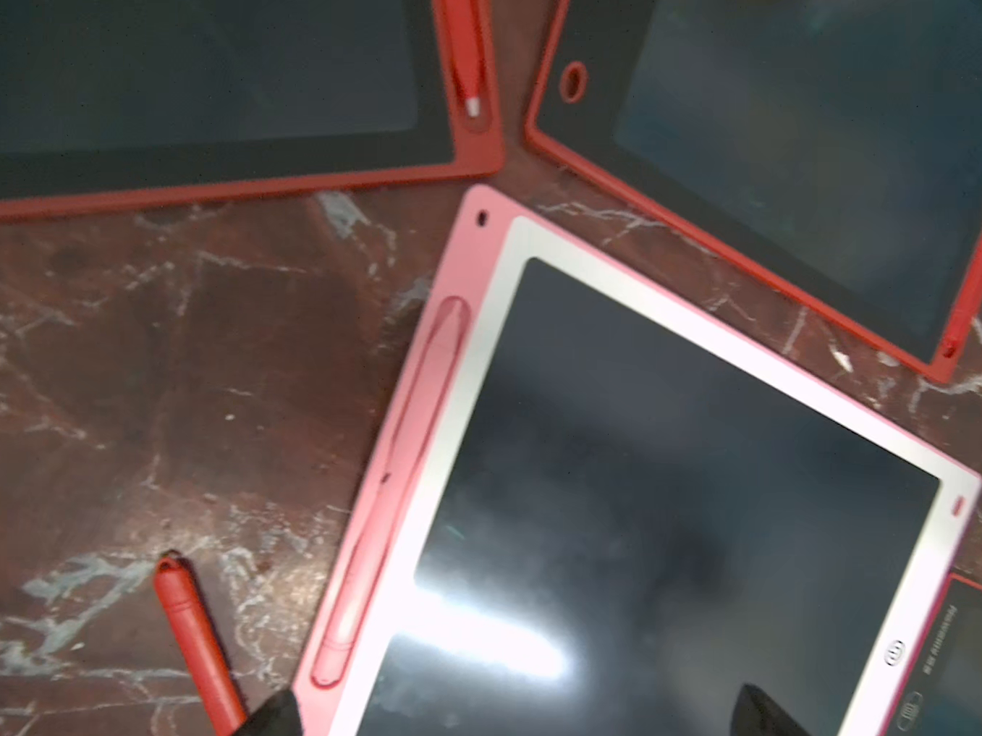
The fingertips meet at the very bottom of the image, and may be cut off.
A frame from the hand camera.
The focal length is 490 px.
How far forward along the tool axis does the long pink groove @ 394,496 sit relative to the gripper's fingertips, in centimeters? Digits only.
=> 7
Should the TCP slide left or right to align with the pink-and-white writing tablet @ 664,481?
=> right
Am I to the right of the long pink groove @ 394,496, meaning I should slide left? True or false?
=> true
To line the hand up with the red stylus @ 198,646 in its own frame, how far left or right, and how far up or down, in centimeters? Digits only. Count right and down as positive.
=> -9, 3
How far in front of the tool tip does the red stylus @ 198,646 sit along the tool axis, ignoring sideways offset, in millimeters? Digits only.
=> 39
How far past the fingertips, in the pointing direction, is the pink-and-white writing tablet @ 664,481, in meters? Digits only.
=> 0.09
